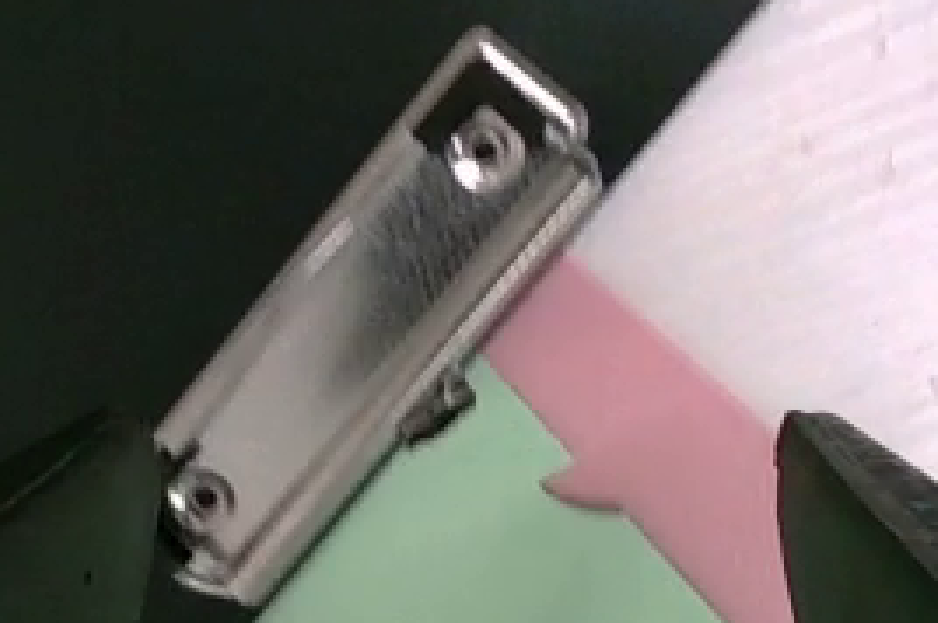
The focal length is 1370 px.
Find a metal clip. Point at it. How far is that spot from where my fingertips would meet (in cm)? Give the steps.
Where the fingertips would meet: pixel (459, 439), depth ≈ 14.9 cm
Metal clip: pixel (344, 365), depth ≈ 20.5 cm
Ahead = object depth - fingertip depth = 20.5 - 14.9 = 5.6 cm
Right of the fingertips ≈ -1.9 cm
Down from the fingertips ≈ -0.5 cm
Distance = √(ahead² + right² + down²) = √(5.6² + (-1.9)² + (-0.5)²) = 5.9 cm
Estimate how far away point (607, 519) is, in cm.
21.6
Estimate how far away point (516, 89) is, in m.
0.195
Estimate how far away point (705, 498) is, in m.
0.214
